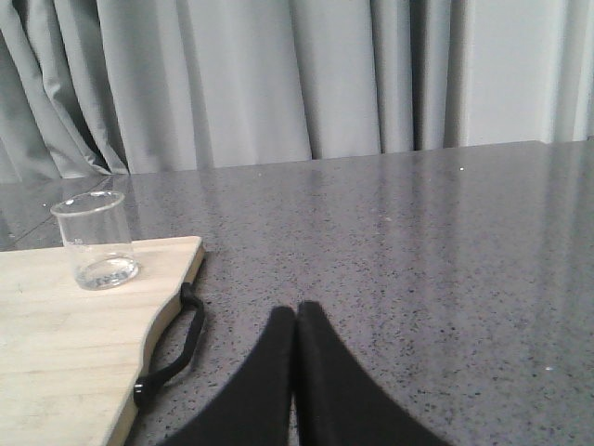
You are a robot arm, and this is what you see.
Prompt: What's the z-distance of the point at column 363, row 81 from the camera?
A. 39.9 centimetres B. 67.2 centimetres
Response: B

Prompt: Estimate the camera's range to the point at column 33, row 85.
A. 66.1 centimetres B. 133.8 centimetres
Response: A

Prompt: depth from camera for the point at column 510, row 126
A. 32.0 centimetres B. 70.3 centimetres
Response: B

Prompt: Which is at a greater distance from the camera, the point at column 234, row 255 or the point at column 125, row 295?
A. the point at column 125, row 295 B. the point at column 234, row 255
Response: B

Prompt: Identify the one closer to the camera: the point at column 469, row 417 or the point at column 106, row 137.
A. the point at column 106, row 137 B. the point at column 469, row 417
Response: B

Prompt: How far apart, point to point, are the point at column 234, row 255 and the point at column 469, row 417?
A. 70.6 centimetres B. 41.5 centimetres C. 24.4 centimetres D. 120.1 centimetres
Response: C

